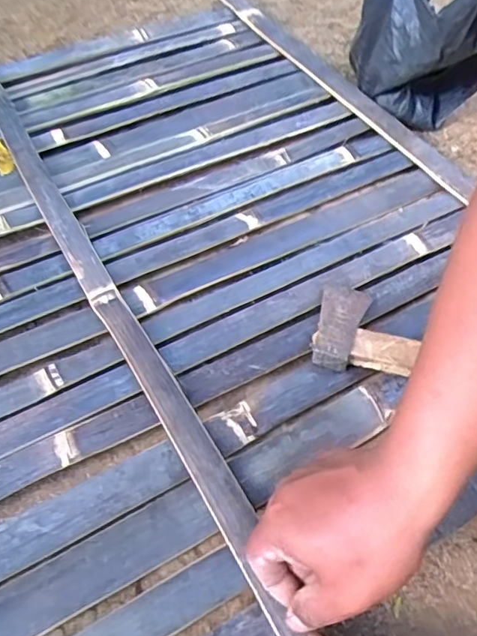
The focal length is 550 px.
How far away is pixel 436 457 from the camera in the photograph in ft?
0.962

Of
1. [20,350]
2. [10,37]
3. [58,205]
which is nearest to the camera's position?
[20,350]

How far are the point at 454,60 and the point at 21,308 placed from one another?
54.8 centimetres

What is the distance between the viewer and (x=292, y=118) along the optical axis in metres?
0.728

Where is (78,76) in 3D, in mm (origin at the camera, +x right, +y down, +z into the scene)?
(-236, -356, 798)

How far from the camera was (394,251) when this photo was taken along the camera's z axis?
1.921 feet

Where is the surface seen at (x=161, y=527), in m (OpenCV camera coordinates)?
(-0.057, 0.156, 0.407)

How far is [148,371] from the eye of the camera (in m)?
0.476

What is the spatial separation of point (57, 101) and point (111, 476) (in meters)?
0.558

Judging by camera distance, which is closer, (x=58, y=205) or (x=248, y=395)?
(x=248, y=395)

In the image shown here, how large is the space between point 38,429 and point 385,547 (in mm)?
295

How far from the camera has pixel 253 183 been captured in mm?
642

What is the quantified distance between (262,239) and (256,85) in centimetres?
30.4

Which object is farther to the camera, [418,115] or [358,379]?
[418,115]

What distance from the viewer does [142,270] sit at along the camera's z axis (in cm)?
56.1

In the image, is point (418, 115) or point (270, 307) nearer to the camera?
point (270, 307)

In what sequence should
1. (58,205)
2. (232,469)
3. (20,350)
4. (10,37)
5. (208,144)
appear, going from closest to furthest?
(232,469), (20,350), (58,205), (208,144), (10,37)

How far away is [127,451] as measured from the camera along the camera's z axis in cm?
47.0

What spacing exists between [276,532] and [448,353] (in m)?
0.145

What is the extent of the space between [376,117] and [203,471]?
0.517m

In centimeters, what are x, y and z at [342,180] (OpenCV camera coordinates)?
(12.3, -16.4, 65.6)

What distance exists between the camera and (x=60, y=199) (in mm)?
611

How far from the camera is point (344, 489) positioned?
31.9 cm
